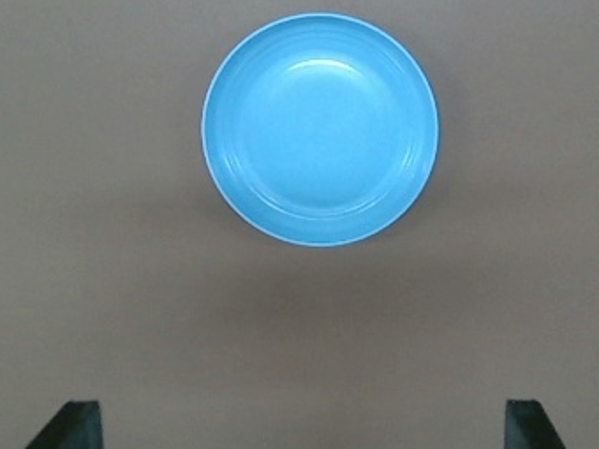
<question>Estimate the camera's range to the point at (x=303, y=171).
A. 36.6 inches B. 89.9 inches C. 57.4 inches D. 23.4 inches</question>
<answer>D</answer>
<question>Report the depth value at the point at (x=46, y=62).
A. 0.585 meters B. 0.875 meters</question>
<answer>A</answer>
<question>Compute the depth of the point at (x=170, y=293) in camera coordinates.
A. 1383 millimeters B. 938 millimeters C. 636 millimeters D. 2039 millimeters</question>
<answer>C</answer>
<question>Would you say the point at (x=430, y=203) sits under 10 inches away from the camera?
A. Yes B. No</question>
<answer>B</answer>
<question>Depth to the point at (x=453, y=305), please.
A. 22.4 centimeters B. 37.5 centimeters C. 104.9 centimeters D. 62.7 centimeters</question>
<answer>D</answer>
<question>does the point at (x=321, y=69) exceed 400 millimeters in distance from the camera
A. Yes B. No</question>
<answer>A</answer>
